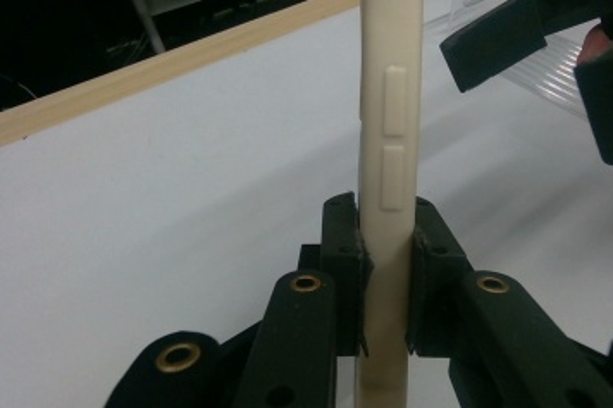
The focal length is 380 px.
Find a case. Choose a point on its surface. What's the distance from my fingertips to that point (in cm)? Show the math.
Where the fingertips would meet: at (374, 226), depth: about 11.4 cm
Case: at (391, 167), depth: about 8.2 cm
Forward = object depth - fingertip depth = 8.2 - 11.4 = -3.2 cm
Right of the fingertips: about 0.1 cm
Down from the fingertips: about -1.5 cm
Straight-line distance = sqrt(forward^2 + right^2 + down^2) = sqrt((-3.2)^2 + 0.1^2 + (-1.5)^2) = 3.5 cm
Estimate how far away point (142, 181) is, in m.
0.262
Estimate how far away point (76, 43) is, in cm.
115.0
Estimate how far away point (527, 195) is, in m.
0.236
